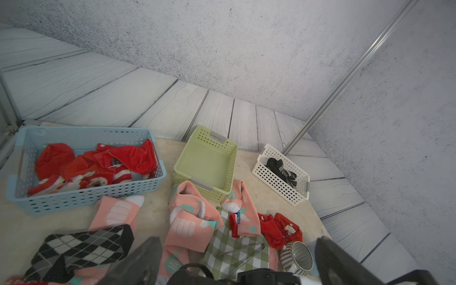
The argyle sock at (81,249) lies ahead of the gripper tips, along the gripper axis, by 6.0in.
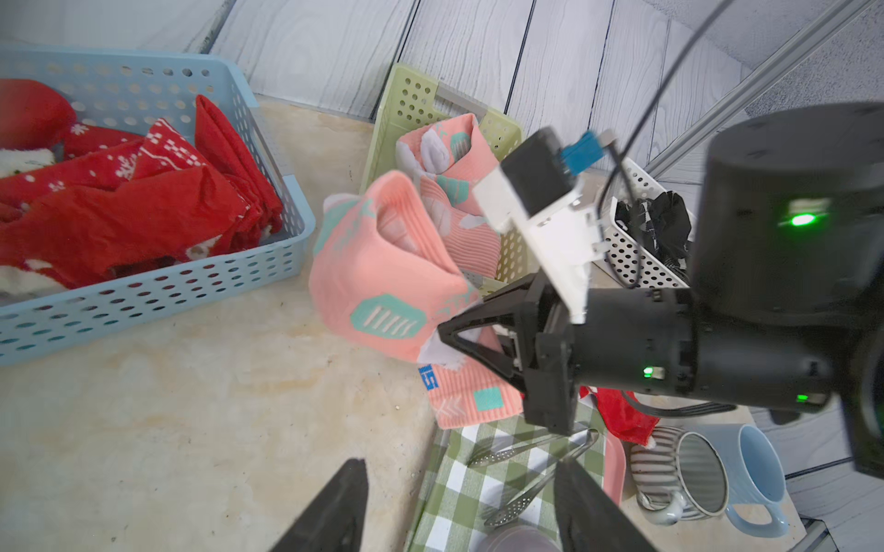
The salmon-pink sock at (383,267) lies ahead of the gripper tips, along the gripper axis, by 4.1in.
